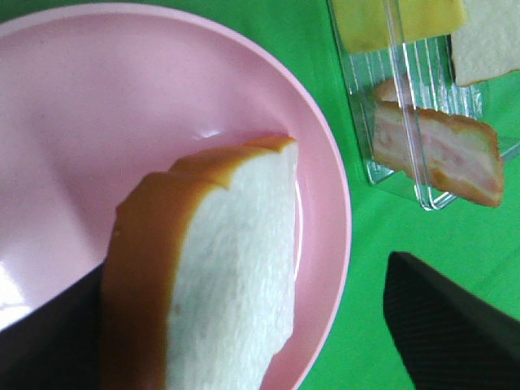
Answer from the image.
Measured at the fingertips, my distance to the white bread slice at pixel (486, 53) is 24.2 centimeters.
